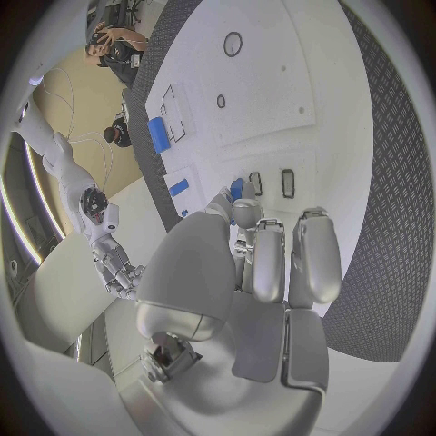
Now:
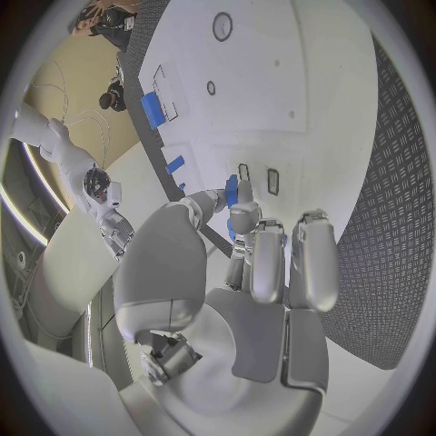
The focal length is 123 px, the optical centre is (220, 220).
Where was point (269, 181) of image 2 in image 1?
[283, 184]
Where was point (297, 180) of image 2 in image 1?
[312, 175]
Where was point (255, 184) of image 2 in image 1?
[269, 191]
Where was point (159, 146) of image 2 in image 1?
[161, 175]
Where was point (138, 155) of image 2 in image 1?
[138, 191]
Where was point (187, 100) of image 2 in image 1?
[195, 119]
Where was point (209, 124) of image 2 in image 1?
[218, 138]
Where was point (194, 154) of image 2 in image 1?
[200, 176]
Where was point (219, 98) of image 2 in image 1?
[229, 110]
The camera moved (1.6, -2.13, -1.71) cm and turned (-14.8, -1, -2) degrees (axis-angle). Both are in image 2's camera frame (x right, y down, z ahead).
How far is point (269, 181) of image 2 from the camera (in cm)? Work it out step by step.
In image 1: (283, 184)
Lens distortion: too large to triangulate
Depth: about 11.4 cm
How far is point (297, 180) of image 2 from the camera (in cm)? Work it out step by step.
In image 1: (312, 175)
Lens distortion: too large to triangulate
Depth: about 9.2 cm
